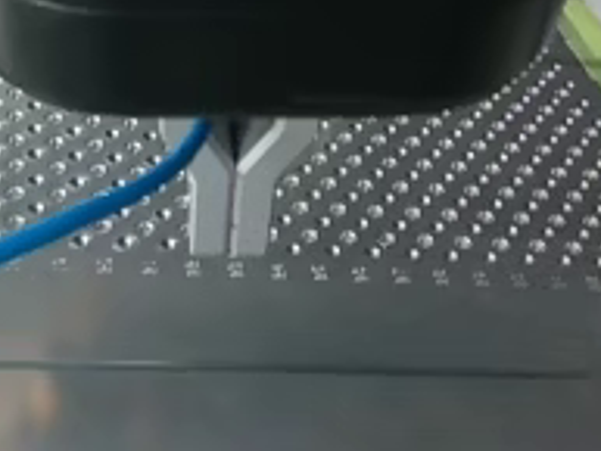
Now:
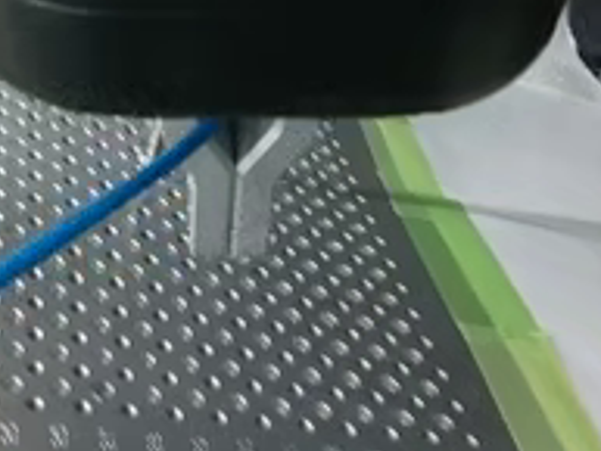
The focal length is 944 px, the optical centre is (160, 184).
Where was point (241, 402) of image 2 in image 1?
[503, 244]
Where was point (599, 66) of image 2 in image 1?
out of view
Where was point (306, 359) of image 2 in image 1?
[549, 207]
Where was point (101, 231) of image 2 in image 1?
hidden
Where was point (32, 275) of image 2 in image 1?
hidden
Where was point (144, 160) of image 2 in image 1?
hidden
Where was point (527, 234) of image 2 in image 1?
out of view
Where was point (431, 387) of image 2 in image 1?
out of view
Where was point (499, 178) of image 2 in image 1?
out of view
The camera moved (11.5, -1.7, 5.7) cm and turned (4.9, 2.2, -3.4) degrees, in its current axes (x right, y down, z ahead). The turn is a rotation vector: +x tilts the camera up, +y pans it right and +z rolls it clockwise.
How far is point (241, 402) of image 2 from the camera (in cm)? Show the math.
In image 1: (503, 244)
Lens distortion: small
With the camera's turn undone = (503, 244) rotated by (-4.9, -2.2, 3.4) degrees = (459, 344)
Shift in x = 459 - 241 = 218 px
Pixels from centre = 459 - 160 = 299 px
Depth = (focal length * move right - pixels from centre * move ahead) / shift = (944 * 11.5 - 299 * 5.7) / 218 = (10856 - 1704.3) / 218 = 9151.7 / 218 = 42.0 cm
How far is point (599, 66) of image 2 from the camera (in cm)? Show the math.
In image 1: out of view, so can't triangulate
Estimated depth: about 93.9 cm
